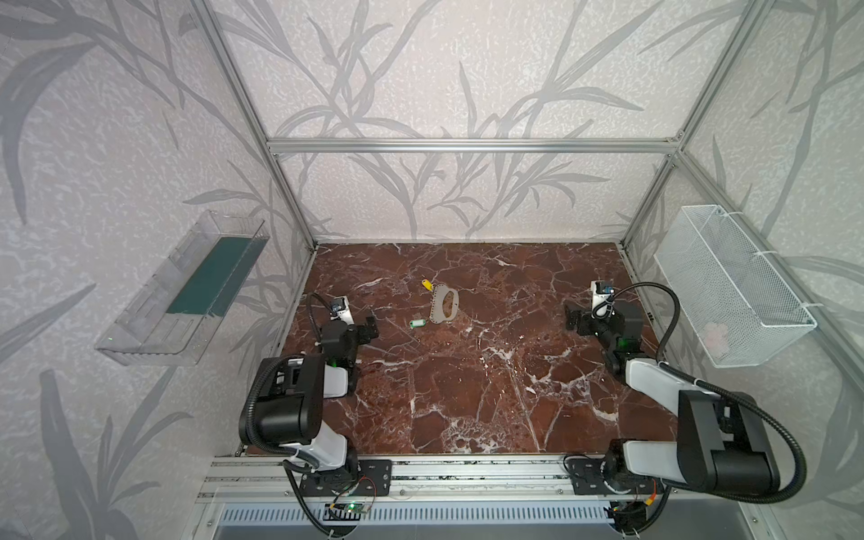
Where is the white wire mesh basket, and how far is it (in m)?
(735, 318), 0.784 m
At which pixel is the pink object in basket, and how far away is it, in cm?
(714, 335), 74.7 cm
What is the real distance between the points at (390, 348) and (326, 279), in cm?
35.9
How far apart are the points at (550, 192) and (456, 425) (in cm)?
78.7
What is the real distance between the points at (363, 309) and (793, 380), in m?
1.052
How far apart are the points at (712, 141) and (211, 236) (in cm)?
128.3
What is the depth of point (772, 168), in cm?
71.5
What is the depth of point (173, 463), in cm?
67.7
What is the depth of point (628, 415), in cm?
85.7
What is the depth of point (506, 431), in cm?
82.4
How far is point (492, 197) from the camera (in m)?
1.145
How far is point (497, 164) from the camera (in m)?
1.043
